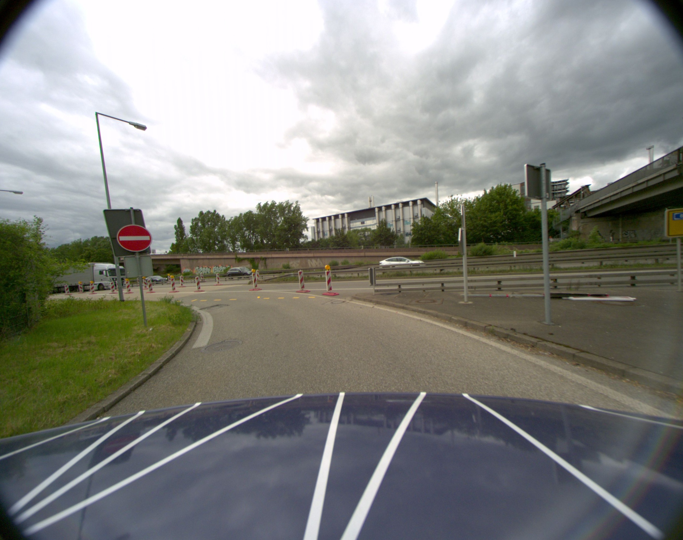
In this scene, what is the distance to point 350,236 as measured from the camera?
6417cm

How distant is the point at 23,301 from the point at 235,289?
15.0m

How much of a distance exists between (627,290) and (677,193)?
2889 centimetres

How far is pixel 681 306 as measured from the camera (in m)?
5.56

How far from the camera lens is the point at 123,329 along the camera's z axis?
23.0 ft

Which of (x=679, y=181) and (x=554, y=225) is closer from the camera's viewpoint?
(x=679, y=181)

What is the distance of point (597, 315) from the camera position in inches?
207

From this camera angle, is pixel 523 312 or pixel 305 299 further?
pixel 305 299

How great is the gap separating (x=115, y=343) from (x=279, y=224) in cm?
6393

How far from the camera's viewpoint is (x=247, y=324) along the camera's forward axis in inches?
313

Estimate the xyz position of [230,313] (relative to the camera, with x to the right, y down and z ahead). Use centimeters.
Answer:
(-478, 175, 1022)

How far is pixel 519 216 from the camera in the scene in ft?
144

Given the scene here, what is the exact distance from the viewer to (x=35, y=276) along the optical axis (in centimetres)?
591

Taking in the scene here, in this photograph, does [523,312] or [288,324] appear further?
[288,324]

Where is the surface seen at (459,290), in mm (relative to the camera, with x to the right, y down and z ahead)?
(4950, 761, 10139)

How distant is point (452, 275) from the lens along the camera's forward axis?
50.7 feet

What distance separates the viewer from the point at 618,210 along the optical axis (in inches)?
1353

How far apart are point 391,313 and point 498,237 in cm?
5002

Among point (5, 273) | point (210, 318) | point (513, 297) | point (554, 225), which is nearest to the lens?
point (5, 273)

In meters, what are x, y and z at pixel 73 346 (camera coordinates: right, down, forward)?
(-6.06, 1.64, 5.39)

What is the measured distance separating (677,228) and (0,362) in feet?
50.7

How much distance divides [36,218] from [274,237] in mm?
57690

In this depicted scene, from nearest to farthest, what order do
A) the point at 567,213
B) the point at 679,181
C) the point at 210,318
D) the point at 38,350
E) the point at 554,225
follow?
the point at 38,350 < the point at 210,318 < the point at 679,181 < the point at 554,225 < the point at 567,213
